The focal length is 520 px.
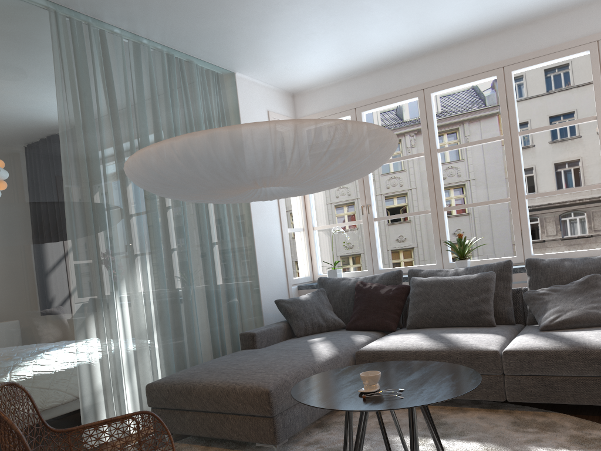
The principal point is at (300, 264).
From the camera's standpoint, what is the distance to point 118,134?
3482 millimetres

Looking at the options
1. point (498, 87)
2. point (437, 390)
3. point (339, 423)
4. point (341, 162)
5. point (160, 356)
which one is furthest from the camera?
point (498, 87)

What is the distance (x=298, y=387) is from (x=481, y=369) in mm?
1293

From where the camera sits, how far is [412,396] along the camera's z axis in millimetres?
2071

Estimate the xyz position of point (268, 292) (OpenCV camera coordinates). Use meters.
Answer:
(-0.29, 0.25, 4.76)

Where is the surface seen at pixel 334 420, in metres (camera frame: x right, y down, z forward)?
(0.22, 1.00, 3.33)

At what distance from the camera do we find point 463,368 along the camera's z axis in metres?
2.42

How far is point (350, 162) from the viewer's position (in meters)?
2.48

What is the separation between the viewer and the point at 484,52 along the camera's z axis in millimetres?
4419

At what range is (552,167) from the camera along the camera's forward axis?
5369 cm

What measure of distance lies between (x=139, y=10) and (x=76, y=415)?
8.42 ft

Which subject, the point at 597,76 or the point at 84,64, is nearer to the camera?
the point at 84,64

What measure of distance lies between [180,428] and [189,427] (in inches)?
3.3

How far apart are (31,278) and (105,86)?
1.38m

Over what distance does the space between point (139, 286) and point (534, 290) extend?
2.72m

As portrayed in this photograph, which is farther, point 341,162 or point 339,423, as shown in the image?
point 339,423

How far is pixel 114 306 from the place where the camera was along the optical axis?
3.33 meters

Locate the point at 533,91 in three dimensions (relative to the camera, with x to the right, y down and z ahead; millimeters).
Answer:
(24286, -18008, 54164)

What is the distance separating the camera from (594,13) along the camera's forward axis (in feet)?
13.1

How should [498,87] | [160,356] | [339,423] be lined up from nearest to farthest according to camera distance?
[339,423] → [160,356] → [498,87]

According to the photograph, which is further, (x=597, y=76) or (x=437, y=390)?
(x=597, y=76)

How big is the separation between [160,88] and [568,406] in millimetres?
3493

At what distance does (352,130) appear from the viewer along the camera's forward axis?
2277 millimetres
